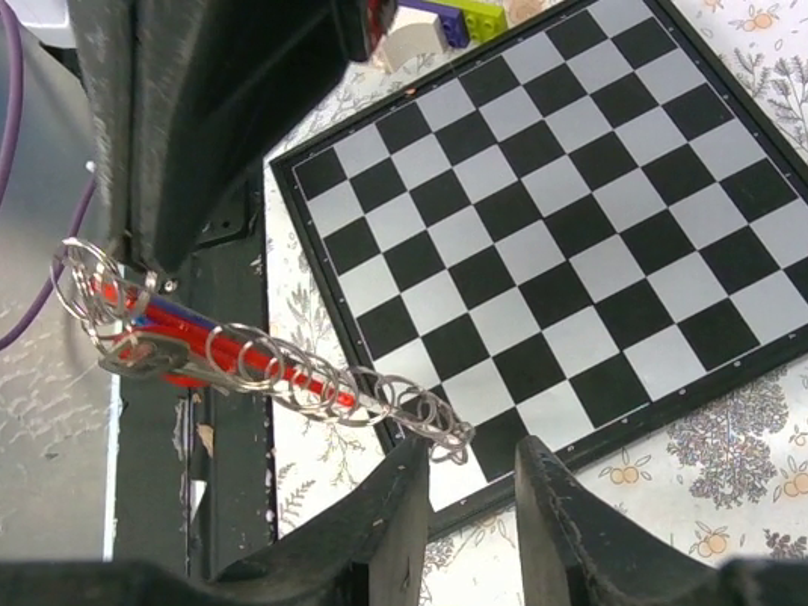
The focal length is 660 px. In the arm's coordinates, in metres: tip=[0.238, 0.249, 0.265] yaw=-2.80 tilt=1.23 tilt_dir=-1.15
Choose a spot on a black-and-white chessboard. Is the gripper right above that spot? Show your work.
Black-and-white chessboard: at (589, 253)
Spot straight below the gripper: (571, 543)
Gap right in the picture ≈ 0.024 m
Gap up in the picture ≈ 0.179 m
Picture right, in the arm's axes = (cos(yaw), sin(yaw)) = (cos(-2.80), sin(-2.80)) = (-0.942, -0.335)
Picture up, in the arm's axes = (-sin(yaw), cos(yaw)) = (0.335, -0.942)
Move = gap right × picture right + gap up × picture up = 0.024 × (-0.942, -0.335) + 0.179 × (0.335, -0.942) = (0.037, -0.177) m
Goal = tip + move = (0.238, 0.249) + (0.037, -0.177) = (0.275, 0.072) m
Distance to move = √(0.037² + (-0.177)²) = 0.181 m
Lined up (within 0.02 m)? 0.181 ≥ 0.02, so no
